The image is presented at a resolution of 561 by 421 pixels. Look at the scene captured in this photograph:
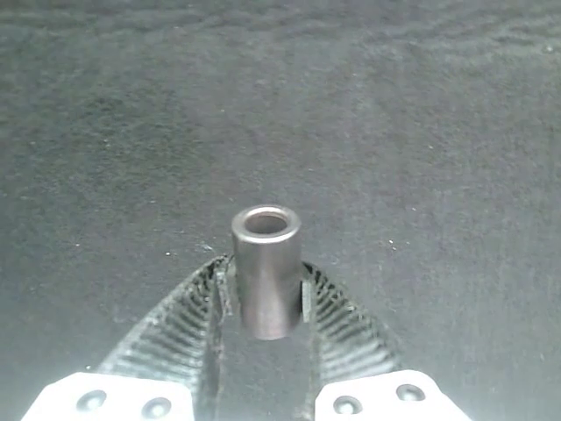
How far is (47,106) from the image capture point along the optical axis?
192 mm

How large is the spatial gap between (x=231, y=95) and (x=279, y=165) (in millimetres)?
42

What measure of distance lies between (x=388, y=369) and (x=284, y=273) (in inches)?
1.63

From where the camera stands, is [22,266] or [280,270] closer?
[280,270]

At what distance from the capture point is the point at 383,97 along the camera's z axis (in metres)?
0.202

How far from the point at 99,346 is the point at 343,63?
7.60 inches

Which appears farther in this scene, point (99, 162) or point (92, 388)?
point (99, 162)

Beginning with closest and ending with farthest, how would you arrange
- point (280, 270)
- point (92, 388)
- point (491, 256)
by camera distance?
point (92, 388)
point (280, 270)
point (491, 256)

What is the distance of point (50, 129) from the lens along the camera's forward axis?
0.193 meters

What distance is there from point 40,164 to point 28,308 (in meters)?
0.074

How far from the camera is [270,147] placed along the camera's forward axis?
0.662 ft

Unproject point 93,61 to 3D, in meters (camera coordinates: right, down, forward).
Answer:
(-0.094, -0.071, 0.190)

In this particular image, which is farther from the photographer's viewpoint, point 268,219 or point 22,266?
point 22,266

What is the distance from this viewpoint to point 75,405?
0.072m

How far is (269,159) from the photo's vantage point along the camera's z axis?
0.665ft

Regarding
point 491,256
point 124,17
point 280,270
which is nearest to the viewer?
point 280,270

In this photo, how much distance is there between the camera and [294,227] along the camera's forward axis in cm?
11.5

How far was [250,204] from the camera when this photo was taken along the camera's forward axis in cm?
20.5

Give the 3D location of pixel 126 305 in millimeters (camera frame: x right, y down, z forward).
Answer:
(-85, 50, 207)

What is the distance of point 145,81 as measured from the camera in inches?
7.61

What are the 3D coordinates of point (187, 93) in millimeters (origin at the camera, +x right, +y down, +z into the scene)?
(-51, -58, 195)

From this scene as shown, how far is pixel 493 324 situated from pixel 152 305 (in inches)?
7.39

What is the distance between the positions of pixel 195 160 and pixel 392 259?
0.381 ft
